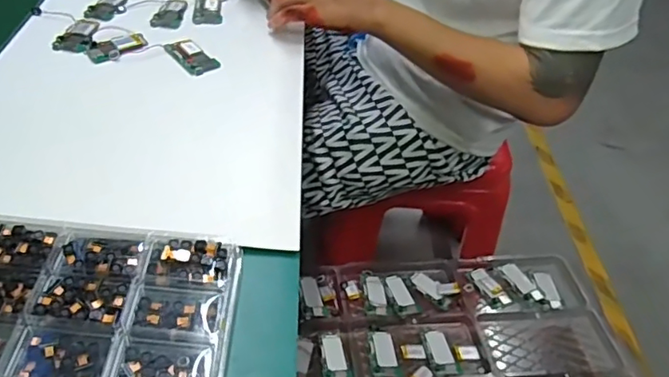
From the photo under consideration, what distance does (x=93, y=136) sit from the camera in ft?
1.738

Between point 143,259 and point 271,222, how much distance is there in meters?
0.111

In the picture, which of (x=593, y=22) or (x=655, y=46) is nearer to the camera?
(x=593, y=22)

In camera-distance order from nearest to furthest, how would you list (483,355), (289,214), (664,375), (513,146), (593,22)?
(289,214) < (593,22) < (483,355) < (664,375) < (513,146)

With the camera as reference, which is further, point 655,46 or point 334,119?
point 655,46

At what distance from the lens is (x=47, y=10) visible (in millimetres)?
668

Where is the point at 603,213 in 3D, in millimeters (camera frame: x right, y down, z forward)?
(670, 60, 1522)

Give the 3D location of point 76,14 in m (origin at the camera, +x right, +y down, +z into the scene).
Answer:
(-0.330, -0.222, 0.666)

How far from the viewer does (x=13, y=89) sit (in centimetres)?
54.4

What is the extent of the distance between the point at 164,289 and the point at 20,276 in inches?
4.03

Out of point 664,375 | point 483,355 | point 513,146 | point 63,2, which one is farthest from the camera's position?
point 513,146

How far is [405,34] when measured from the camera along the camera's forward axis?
2.172 ft

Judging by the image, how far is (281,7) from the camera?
0.664 metres

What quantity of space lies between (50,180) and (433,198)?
68.1 cm

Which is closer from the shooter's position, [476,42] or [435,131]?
[476,42]

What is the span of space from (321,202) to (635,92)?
1.297 metres

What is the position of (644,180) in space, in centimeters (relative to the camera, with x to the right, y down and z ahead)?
(86.0, -2.8, 169.9)

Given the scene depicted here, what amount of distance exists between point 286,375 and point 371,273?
20.01 inches

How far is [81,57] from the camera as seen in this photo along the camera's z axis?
0.598 m

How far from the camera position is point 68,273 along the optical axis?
1.249 ft

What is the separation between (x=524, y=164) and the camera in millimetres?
1611

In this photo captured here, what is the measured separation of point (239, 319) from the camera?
0.393 meters

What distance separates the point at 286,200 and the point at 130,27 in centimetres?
34.6
